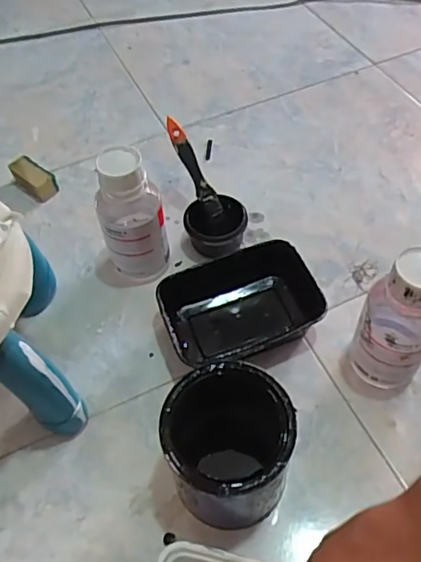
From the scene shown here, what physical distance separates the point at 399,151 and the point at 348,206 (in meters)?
0.148

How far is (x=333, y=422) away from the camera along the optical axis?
1.826 ft

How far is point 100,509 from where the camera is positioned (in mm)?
518

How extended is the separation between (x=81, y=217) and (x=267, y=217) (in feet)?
0.826

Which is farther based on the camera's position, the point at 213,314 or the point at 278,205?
the point at 278,205

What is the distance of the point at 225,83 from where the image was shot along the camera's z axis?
2.937ft

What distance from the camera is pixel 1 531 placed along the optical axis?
0.512 meters

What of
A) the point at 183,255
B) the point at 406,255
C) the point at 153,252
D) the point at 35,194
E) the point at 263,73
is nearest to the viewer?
the point at 406,255

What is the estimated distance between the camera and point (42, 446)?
0.555 metres

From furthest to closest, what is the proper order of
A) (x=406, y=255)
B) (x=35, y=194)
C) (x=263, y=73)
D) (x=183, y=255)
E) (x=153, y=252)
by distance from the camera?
(x=263, y=73) → (x=35, y=194) → (x=183, y=255) → (x=153, y=252) → (x=406, y=255)

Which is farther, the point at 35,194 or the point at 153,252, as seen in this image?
the point at 35,194

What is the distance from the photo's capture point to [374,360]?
53.3 cm

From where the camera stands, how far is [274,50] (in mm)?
943

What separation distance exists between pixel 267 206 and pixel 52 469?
0.418 m

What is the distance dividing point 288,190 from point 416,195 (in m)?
0.174

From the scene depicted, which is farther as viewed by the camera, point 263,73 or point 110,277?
point 263,73

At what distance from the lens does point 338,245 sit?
2.246ft

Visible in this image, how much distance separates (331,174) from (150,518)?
50.5 centimetres

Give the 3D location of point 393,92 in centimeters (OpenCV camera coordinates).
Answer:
(29.7, -30.6, 85.6)

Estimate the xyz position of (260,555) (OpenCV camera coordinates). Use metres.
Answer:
(0.046, 0.252, 0.497)

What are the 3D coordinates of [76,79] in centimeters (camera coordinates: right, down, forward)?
(-23.1, -34.8, 92.4)

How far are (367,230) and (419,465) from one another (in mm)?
300

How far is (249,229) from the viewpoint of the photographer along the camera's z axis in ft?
2.321
